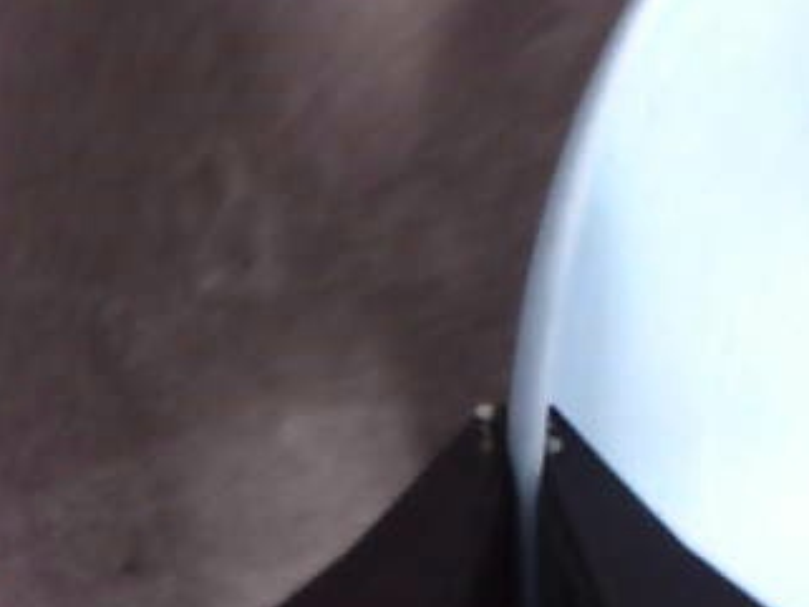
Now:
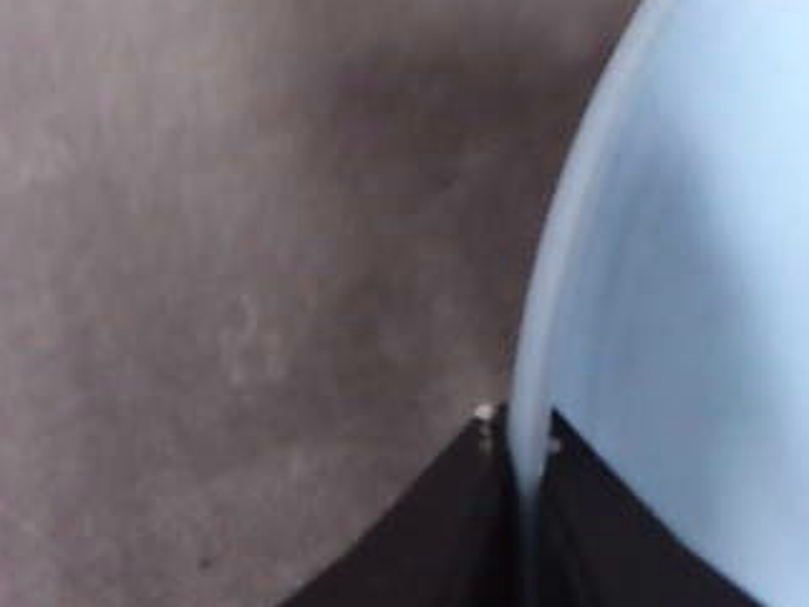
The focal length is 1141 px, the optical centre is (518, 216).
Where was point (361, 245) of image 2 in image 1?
[405, 105]
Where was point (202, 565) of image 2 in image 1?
[123, 572]
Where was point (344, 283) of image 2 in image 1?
[374, 159]
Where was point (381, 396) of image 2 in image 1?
[420, 340]
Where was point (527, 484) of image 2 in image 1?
on the gripper
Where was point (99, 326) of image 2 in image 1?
out of view
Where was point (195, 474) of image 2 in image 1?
[117, 430]
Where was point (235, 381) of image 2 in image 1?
[192, 289]
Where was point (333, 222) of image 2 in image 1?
[364, 61]
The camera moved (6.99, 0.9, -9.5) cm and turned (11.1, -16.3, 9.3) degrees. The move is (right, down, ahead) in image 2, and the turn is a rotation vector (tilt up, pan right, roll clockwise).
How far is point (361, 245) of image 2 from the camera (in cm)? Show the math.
Same point in image 1: (405, 105)
Lens distortion: small
Without the rotation = (405, 105) rotated by (-11.1, 16.3, -9.3) degrees = (734, 320)
Disparity in x = 734 - 361 = 373 px
Pixels from centre = 734 - 518 = 216 px
Depth = (focal length * move right - pixels from centre * move ahead) / disparity = (1141 * 6.99 - 216 * (-9.5)) / 373 = (7975.59 - (-2052)) / 373 = 10027.59 / 373 = 26.9 cm
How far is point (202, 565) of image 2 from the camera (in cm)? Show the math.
Same point in image 1: (123, 572)
Lens distortion: small
Without the rotation = (123, 572) rotated by (-11.1, 16.3, -9.3) degrees = (525, 845)
Disparity in x = 525 - 202 = 323 px
Pixels from centre = 525 - 518 = 7 px
Depth = (focal length * move right - pixels from centre * move ahead) / disparity = (1141 * 6.99 - 7 * (-9.5)) / 323 = (7975.59 - (-66.5)) / 323 = 8042.09 / 323 = 24.9 cm
